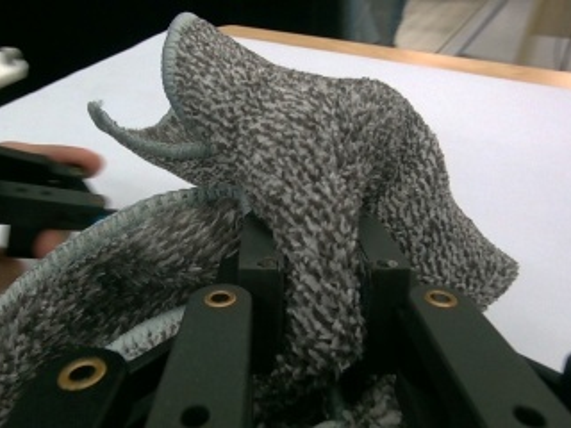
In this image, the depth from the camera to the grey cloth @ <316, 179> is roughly 0.084 m.
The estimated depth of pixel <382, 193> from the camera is 0.104 m.
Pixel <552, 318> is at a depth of 0.190 m.
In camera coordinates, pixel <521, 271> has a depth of 0.211 m.
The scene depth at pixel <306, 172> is 0.084 m.
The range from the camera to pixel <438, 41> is 2.109 m.
